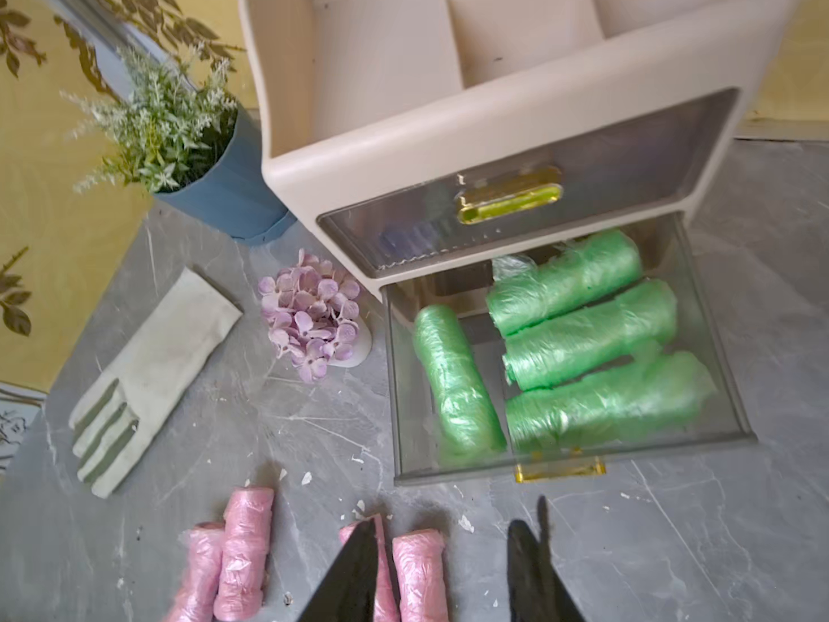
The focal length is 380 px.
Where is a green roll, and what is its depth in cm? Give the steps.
Position in the image: (599, 264)
Endpoints: (491, 318), (636, 246)
Size in the image = sqrt((636 - 491)**2 + (318 - 246)**2) = 162 px
Actual size ~ 9.9 cm
Distance = focal length * actual size / size in the image = 380 * 9.9 / 162 = 23.2 cm
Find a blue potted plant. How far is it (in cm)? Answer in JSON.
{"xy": [181, 132], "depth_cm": 35.6}
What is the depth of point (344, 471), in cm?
37.9
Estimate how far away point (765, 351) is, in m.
0.313
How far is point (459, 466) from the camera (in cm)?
22.1
